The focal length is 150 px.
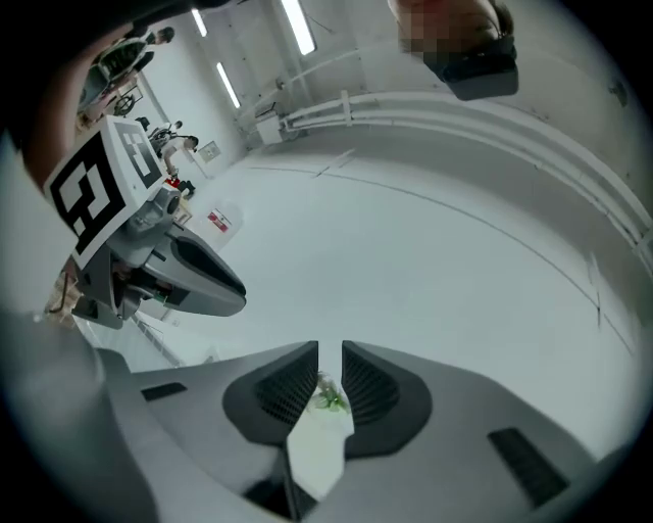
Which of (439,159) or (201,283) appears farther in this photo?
(439,159)

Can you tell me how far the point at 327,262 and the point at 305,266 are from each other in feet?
0.38

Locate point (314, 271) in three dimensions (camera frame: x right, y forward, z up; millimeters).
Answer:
(-63, 769, -36)

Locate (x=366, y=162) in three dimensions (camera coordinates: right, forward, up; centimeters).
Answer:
(38.2, 131.9, 98.0)

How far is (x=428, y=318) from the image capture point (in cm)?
50.8

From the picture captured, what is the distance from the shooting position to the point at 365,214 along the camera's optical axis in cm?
91.2

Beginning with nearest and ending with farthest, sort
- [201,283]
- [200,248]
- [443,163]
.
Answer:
[201,283] → [200,248] → [443,163]

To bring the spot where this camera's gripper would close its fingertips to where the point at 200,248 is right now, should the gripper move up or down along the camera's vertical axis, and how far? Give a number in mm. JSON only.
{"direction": "up", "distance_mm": 70}

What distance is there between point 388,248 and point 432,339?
44.6 centimetres

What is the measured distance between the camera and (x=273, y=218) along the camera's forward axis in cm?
116.7

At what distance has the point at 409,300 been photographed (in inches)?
22.24

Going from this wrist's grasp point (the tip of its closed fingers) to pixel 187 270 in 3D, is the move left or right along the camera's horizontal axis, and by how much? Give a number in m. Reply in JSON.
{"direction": "left", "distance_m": 0.110}

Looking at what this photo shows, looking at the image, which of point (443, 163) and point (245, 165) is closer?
point (443, 163)

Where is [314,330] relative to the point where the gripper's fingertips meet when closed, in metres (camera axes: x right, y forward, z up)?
(-0.044, 0.493, -0.218)

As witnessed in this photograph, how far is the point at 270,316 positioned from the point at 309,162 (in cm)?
178.3

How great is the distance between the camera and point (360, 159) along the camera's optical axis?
1393mm

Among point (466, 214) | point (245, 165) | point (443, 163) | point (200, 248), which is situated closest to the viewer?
point (200, 248)

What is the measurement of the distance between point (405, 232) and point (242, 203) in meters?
1.66

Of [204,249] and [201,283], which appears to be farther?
[204,249]

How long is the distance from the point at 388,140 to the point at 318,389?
7.851 ft

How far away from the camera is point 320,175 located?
1394mm

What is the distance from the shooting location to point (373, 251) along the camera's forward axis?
2.437ft

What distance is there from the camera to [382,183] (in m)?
1.06

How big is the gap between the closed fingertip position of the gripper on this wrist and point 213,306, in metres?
0.10

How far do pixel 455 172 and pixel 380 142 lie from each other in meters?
1.07

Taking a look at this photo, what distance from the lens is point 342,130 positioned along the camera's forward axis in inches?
87.82

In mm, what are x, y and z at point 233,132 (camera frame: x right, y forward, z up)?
(-2594, 3085, 3629)
